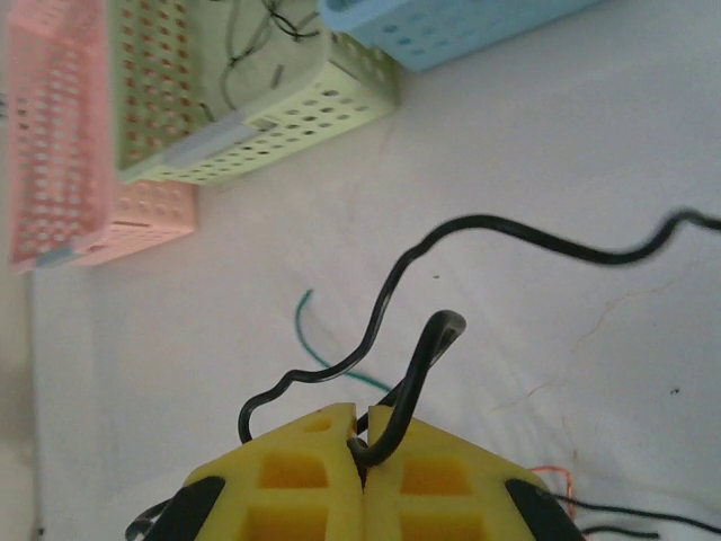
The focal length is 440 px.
1. Length of the straight line joining pixel (619, 121) and pixel (435, 40)?
(A) 0.310 m (B) 0.100 m (C) 0.176 m
(B) 0.100 m
2. How far would I have to move to get from pixel (498, 262) to pixel (150, 401) in a straight line?
(A) 0.178 m (B) 0.369 m
(B) 0.369 m
3. hey which is further back, pixel (150, 401) or pixel (435, 40)
(A) pixel (435, 40) (B) pixel (150, 401)
(B) pixel (150, 401)
4. Depth estimate for pixel (619, 121), please.
(A) 0.211 m (B) 0.146 m (C) 0.306 m
(A) 0.211 m
5. Could you estimate how far pixel (498, 262) is from the camera?
(A) 0.370 m (B) 0.159 m (C) 0.243 m
(C) 0.243 m
6. what depth is pixel (685, 281) at
(A) 0.194 m (B) 0.394 m (C) 0.798 m
(A) 0.194 m
7. How far away does pixel (681, 473) sit from the point where this was shot?
(A) 0.079 m (B) 0.193 m (C) 0.302 m (D) 0.123 m
(B) 0.193 m
8. If I'm looking through this camera, how far away is pixel (224, 459)?
(A) 0.037 m (B) 0.069 m (C) 0.129 m
(B) 0.069 m
